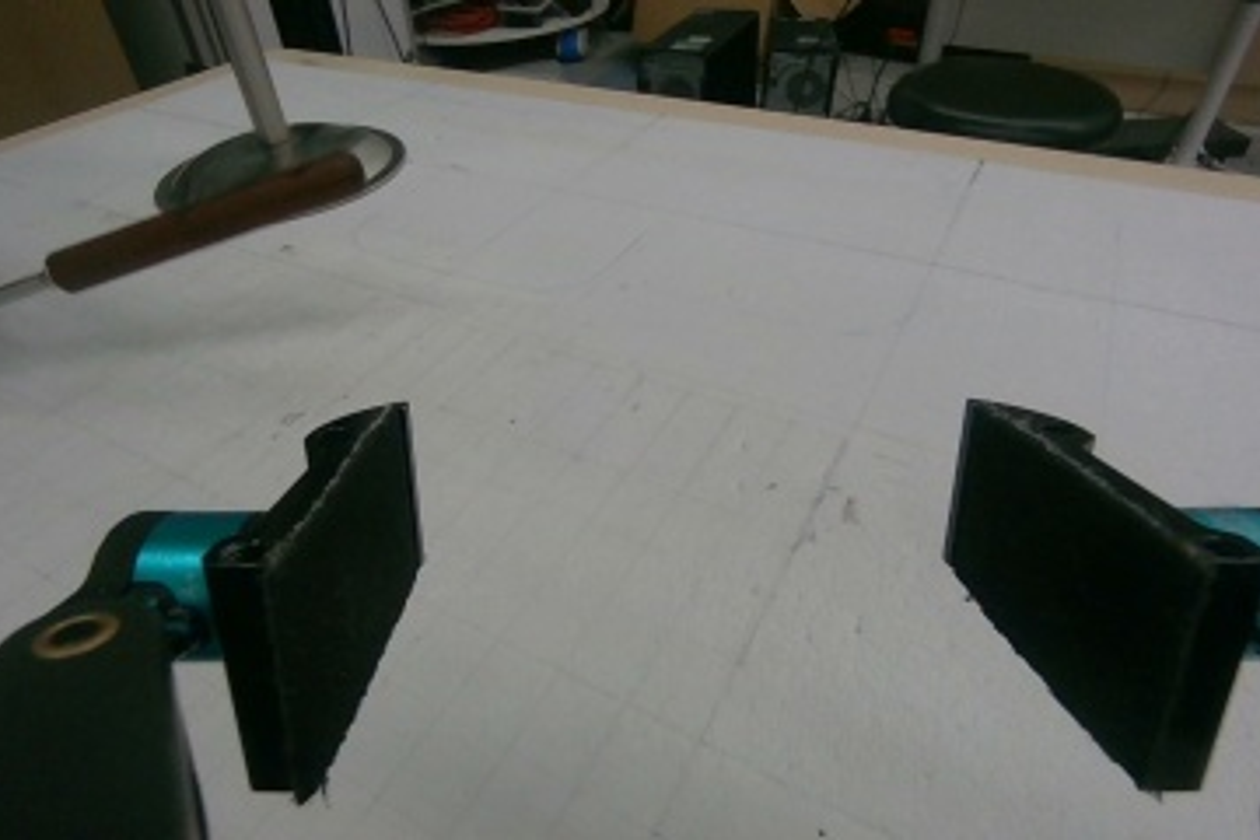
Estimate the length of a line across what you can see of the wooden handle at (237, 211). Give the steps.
Physical span ≈ 13.0 cm
Opposite edges: (49, 278), (363, 168)
Span in pixels = sqrt((363 - 49)^2 + (278 - 168)^2) = 333 px
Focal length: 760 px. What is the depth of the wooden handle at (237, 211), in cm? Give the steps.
Depth = focal length * physical span / span in pixels = 760 * 13.0 / 333 = 29.7 cm
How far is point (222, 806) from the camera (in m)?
0.17
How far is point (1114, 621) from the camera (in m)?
0.07
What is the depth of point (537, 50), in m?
2.95
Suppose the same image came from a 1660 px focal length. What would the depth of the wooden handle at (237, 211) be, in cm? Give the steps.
Depth = focal length * physical span / span in pixels = 1660 * 13.0 / 333 = 64.8 cm
